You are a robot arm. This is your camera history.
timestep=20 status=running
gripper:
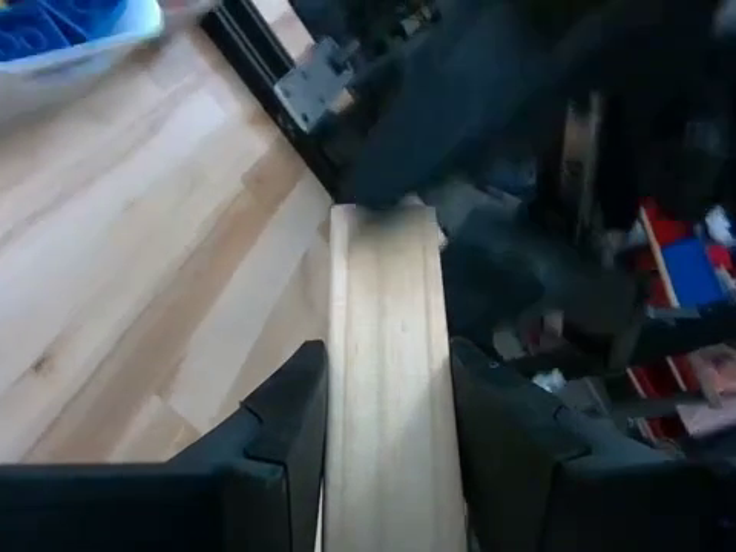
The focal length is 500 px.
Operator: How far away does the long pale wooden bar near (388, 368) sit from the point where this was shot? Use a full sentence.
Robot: Measured from the camera, the long pale wooden bar near (388, 368) is 0.10 meters away.
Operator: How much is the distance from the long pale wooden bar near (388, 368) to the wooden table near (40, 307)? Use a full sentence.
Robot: Measured in 3D, the distance from the long pale wooden bar near (388, 368) to the wooden table near (40, 307) is 0.23 meters.
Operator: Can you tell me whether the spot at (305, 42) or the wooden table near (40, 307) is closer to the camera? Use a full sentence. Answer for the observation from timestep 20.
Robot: Of the spot at (305, 42) and the wooden table near (40, 307), nearest the camera position is the wooden table near (40, 307).
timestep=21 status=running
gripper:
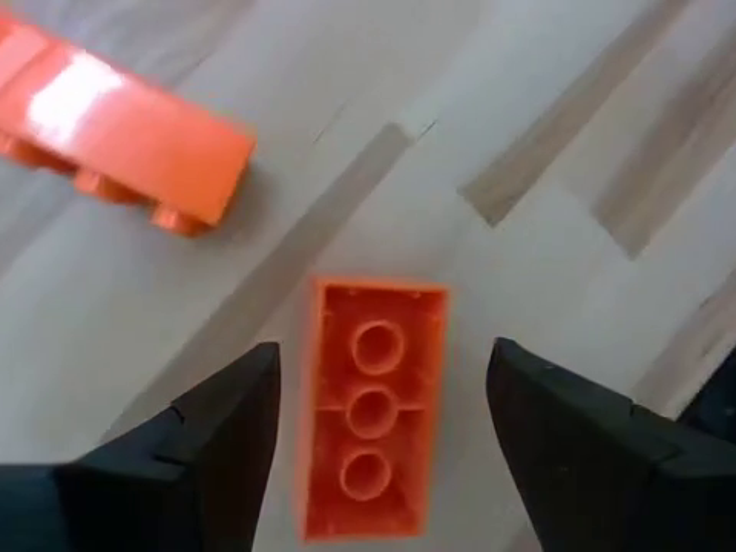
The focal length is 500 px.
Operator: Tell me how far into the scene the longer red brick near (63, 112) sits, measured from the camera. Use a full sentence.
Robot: From the lens, the longer red brick near (63, 112) is about 0.09 meters away.
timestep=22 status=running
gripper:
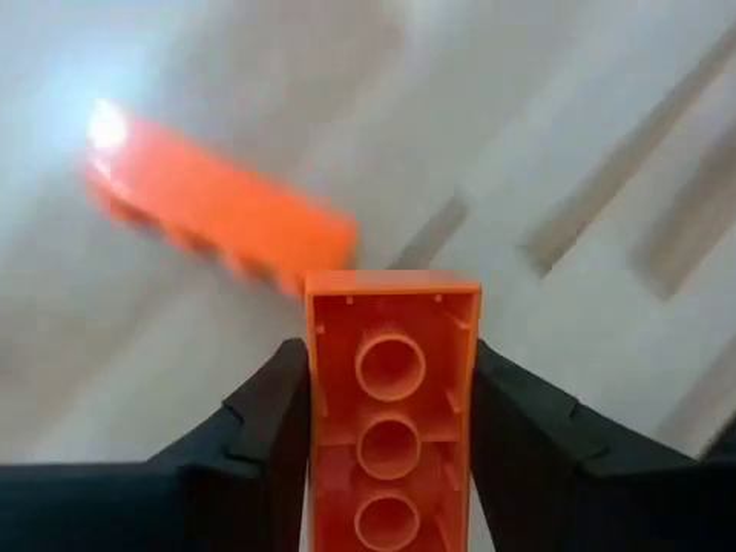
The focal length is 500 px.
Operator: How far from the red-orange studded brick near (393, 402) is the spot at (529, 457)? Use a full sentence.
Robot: The estimated distance from the red-orange studded brick near (393, 402) to the spot at (529, 457) is 0.03 meters.
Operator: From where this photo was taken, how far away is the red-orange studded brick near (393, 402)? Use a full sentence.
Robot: Relative to the camera, the red-orange studded brick near (393, 402) sits at a depth of 0.09 meters.
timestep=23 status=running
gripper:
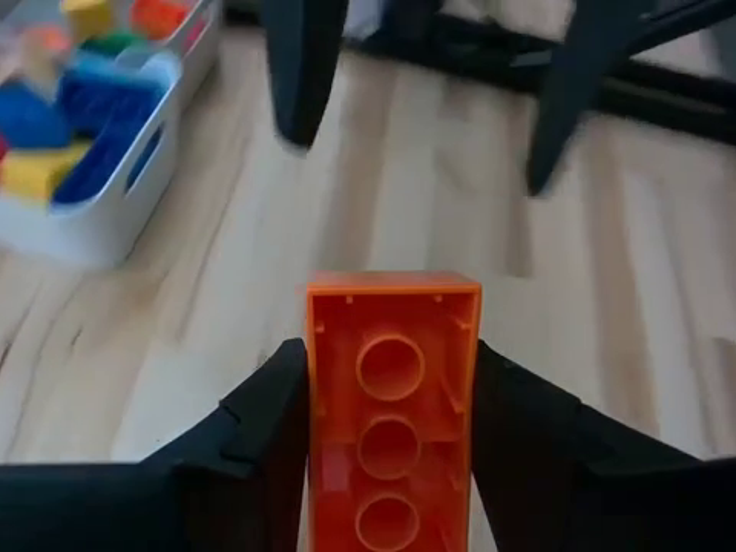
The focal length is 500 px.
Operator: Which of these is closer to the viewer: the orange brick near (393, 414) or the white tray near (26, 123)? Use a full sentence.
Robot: Of the two, the orange brick near (393, 414) and the white tray near (26, 123), the one nearest the camera is the orange brick.
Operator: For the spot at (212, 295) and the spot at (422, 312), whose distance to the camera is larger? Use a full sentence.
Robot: When the spot at (212, 295) and the spot at (422, 312) are compared by camera distance, the farther is the spot at (212, 295).
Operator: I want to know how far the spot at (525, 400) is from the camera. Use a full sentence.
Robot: Relative to the camera, the spot at (525, 400) sits at a depth of 0.08 meters.
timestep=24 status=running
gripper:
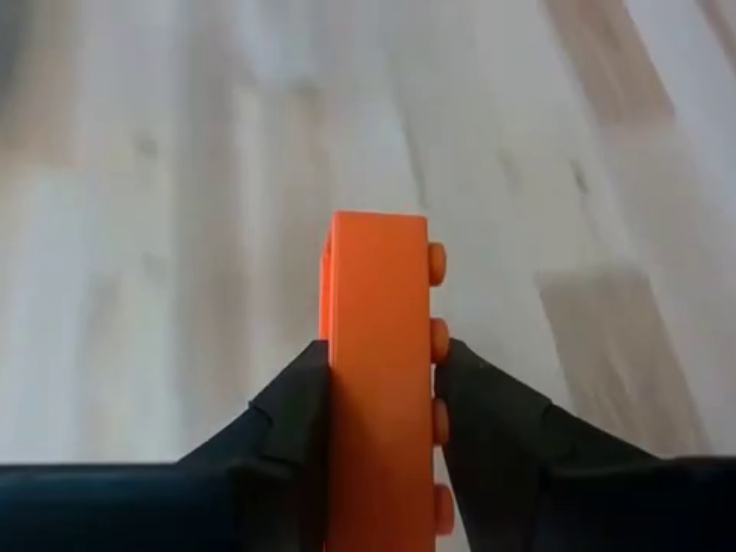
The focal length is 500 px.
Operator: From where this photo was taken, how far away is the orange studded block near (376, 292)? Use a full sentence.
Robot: Looking through the camera, the orange studded block near (376, 292) is about 0.09 meters away.
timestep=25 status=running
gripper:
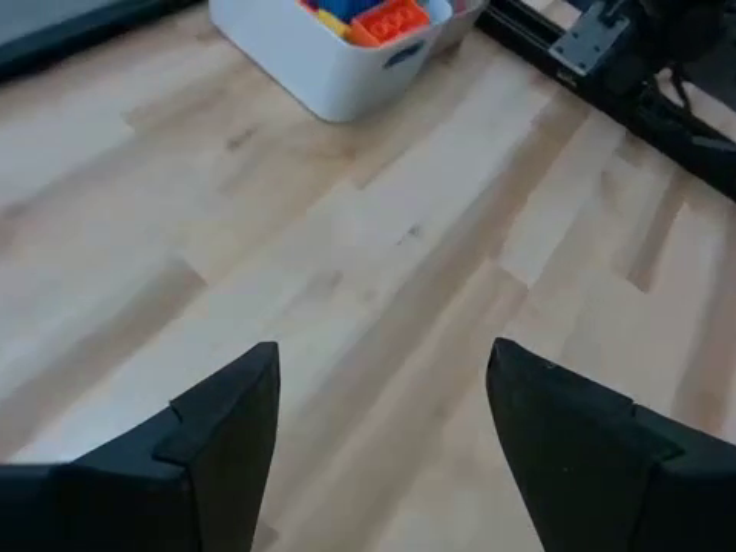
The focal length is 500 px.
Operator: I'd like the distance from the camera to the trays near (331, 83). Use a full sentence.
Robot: From where the picture was taken, the trays near (331, 83) are about 0.40 meters away.
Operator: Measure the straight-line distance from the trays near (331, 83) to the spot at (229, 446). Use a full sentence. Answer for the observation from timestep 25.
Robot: As the crow flies, the trays near (331, 83) to the spot at (229, 446) is 0.38 meters.
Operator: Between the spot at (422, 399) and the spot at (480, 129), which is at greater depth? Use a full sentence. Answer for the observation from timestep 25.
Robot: Checking the spot at (422, 399) against the spot at (480, 129), the farther from the camera turns out to be the spot at (480, 129).
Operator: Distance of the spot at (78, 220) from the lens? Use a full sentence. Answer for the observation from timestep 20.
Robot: The image puts the spot at (78, 220) at a depth of 0.28 meters.
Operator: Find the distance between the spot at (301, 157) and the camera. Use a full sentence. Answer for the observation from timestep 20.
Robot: From the look of it, the spot at (301, 157) is 0.50 meters from the camera.
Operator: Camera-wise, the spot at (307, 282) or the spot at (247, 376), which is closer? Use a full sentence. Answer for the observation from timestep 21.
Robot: Comparing the spot at (307, 282) with the spot at (247, 376), the nearer to the camera is the spot at (247, 376).
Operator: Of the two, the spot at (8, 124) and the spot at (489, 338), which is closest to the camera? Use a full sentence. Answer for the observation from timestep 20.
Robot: Between the spot at (489, 338) and the spot at (8, 124), the nearer to the camera turns out to be the spot at (489, 338).
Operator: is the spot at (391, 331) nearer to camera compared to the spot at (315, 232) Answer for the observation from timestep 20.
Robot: yes
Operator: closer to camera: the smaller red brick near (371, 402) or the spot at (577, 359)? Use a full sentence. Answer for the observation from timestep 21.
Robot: The smaller red brick near (371, 402) and the spot at (577, 359) differ in depth, and the closer of them is the smaller red brick near (371, 402).
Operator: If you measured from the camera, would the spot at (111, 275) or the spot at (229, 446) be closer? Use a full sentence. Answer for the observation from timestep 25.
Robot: Of the spot at (111, 275) and the spot at (229, 446), nearest the camera position is the spot at (229, 446).
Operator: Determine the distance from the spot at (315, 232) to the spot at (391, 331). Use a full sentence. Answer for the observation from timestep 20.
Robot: The distance separating the spot at (315, 232) and the spot at (391, 331) is roughly 0.39 meters.
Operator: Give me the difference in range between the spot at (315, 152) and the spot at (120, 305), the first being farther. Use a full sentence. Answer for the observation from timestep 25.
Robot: The depth gap between the spot at (120, 305) and the farther spot at (315, 152) is 0.12 meters.
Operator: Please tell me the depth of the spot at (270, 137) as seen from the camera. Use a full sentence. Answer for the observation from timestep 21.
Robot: Measured from the camera, the spot at (270, 137) is 0.13 meters away.
